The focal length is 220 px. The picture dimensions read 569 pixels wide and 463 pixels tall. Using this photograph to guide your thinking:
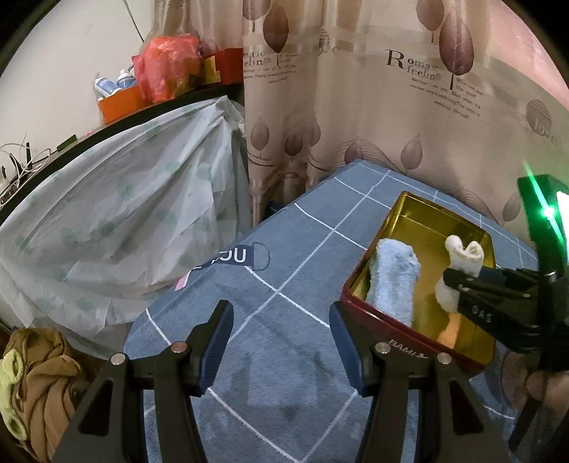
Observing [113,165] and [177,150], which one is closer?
[113,165]

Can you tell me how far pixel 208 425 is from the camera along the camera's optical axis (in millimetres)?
131

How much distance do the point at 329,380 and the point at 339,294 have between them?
0.10 metres

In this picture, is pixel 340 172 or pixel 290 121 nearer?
pixel 340 172

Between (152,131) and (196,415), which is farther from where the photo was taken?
(152,131)

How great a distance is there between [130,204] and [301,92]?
53.8 centimetres

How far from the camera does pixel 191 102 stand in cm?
49.0

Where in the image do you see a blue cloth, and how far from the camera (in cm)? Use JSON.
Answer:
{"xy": [284, 285], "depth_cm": 24.0}

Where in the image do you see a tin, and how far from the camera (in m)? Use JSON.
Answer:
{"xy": [431, 261], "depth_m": 0.254}

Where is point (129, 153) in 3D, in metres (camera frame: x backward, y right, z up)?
(-0.413, -0.375, 0.228)

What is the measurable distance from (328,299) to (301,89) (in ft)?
1.74

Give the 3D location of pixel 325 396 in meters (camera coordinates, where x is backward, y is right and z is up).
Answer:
(-0.151, 0.039, -0.130)

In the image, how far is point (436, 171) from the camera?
0.37 meters

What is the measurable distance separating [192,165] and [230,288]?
1.513ft

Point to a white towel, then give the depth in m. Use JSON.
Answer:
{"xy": [458, 263], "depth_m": 0.158}

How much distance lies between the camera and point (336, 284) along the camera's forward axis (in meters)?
0.24

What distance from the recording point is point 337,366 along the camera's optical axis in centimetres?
17.1

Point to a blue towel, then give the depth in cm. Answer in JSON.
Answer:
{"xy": [393, 281], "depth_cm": 19.6}

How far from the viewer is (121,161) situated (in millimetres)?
406

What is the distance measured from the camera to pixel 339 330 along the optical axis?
0.10m

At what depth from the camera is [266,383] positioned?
163 mm
